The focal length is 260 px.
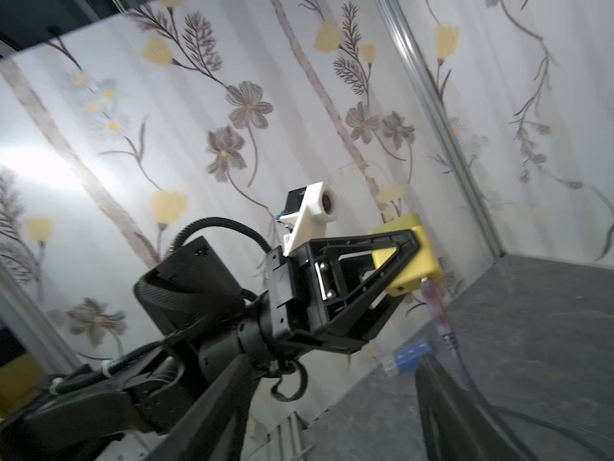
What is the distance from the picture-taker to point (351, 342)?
184mm

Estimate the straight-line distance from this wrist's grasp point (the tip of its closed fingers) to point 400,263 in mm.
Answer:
90

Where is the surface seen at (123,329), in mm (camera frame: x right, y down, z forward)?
(-400, 203, 615)

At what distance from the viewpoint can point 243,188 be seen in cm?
64.0

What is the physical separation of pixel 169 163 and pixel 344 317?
590 millimetres

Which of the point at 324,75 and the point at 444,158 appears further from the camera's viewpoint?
the point at 444,158

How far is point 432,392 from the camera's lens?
0.071 m

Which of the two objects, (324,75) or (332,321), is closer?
(332,321)

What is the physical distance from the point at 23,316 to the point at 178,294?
57.7 cm

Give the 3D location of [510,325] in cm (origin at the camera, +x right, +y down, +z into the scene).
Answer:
(42.3, 18.5, 50.7)

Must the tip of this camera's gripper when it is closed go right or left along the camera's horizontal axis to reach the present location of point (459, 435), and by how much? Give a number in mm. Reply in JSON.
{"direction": "right", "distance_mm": 25}

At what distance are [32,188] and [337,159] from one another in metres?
0.650

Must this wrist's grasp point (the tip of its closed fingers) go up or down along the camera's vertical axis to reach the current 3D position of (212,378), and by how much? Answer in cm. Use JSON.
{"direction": "down", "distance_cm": 6.5}

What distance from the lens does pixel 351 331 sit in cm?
18.2

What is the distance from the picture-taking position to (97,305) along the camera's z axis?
0.603 metres

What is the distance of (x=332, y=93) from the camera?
2.182 ft

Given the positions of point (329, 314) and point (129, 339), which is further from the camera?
point (129, 339)

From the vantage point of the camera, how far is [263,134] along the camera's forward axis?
641 millimetres

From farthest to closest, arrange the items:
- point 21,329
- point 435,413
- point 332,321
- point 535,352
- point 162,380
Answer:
point 21,329, point 535,352, point 162,380, point 332,321, point 435,413

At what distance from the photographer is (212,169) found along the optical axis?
2.055 ft

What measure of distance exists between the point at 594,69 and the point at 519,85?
12.2 centimetres

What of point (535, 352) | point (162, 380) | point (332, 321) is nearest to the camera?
point (332, 321)

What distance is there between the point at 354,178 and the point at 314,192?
1.545 feet

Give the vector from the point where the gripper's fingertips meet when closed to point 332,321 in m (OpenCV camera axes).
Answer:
(0.007, 0.004, 0.064)

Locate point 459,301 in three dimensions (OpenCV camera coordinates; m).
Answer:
(0.405, 0.175, 0.658)

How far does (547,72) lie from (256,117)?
0.612 metres

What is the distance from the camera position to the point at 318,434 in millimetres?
578
